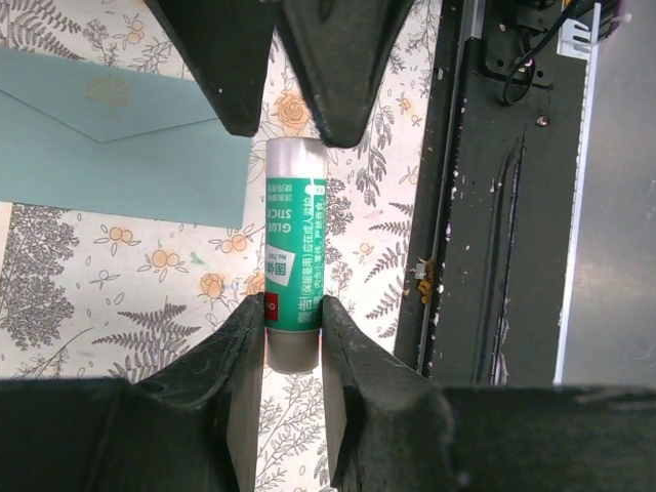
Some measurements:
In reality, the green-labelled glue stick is 18 millimetres wide.
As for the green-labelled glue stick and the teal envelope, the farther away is the teal envelope.
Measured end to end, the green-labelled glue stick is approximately 73 millimetres.
